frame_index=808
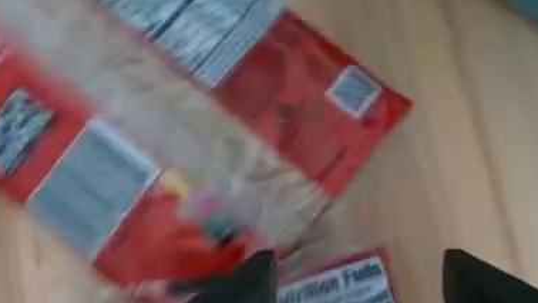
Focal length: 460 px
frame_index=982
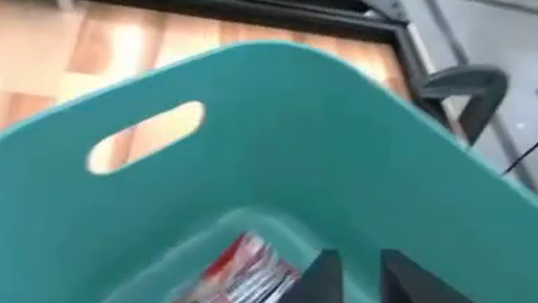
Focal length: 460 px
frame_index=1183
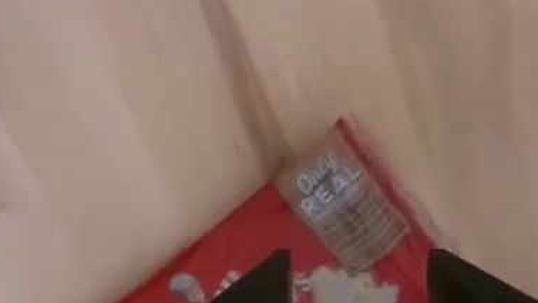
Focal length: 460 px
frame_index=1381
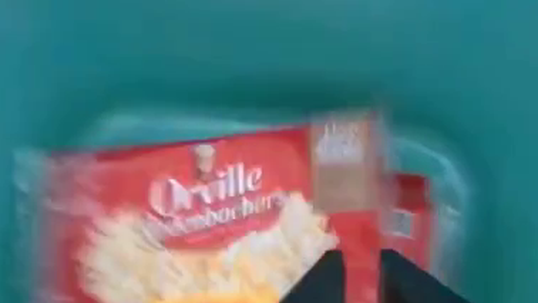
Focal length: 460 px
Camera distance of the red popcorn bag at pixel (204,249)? The distance from the camera to the red popcorn bag at pixel (204,249) is 21.0 centimeters.
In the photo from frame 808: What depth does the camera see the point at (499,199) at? The depth of the point at (499,199) is 14.5 centimeters.
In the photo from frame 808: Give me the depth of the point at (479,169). The estimated depth of the point at (479,169) from the camera is 14.8 centimeters.
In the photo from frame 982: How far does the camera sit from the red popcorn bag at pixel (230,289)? The red popcorn bag at pixel (230,289) is at a depth of 22.4 centimeters.
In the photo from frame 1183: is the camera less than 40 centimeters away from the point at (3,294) yep
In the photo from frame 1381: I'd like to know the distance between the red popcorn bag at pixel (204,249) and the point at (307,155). A string stretched from the red popcorn bag at pixel (204,249) to the point at (307,155) would measure 6.4 centimeters.
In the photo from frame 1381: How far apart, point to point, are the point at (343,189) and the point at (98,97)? The estimated distance from the point at (98,97) to the point at (343,189) is 15.7 centimeters.
